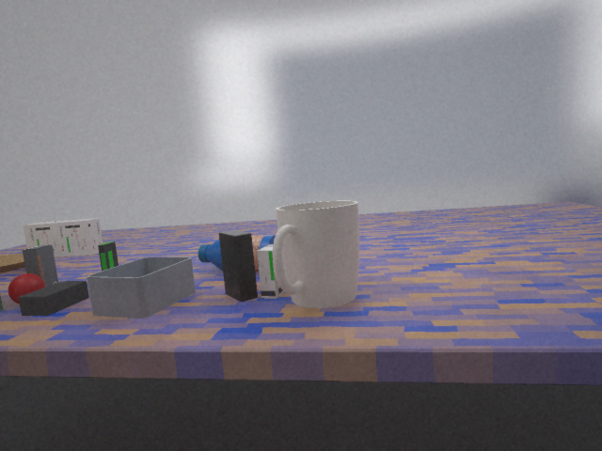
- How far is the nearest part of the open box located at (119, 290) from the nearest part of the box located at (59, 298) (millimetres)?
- 59 mm
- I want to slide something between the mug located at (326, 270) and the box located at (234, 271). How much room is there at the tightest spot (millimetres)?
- 36 mm
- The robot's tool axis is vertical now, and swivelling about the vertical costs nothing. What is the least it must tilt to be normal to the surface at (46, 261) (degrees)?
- 90 degrees
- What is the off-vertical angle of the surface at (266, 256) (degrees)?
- 1 degree
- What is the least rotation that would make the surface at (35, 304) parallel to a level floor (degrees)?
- 90 degrees
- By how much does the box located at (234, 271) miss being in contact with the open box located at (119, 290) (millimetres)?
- 50 mm
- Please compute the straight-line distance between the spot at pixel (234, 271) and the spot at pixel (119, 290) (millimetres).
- 132 mm
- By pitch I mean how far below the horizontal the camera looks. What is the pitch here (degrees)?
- 8 degrees
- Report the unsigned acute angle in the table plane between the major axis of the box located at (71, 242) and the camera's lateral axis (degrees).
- 5 degrees
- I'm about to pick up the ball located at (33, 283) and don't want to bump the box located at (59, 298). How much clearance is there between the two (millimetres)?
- 15 mm
